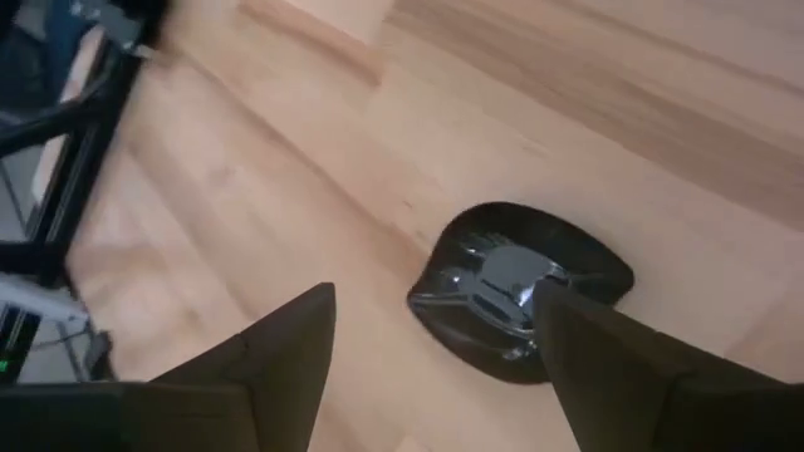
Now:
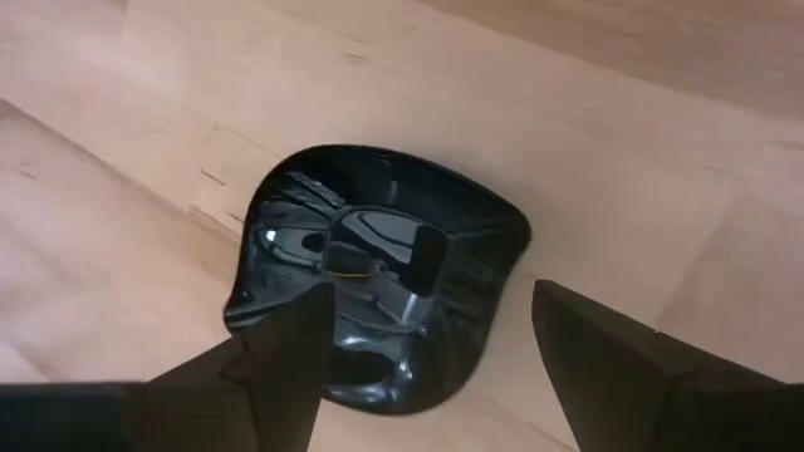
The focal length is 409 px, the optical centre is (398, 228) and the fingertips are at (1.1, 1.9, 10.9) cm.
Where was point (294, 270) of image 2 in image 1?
[461, 280]
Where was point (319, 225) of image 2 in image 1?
[482, 254]
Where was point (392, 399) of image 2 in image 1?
[506, 371]
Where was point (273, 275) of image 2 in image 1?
[446, 280]
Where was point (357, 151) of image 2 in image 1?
[520, 209]
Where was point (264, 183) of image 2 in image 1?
[454, 222]
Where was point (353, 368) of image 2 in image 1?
[485, 347]
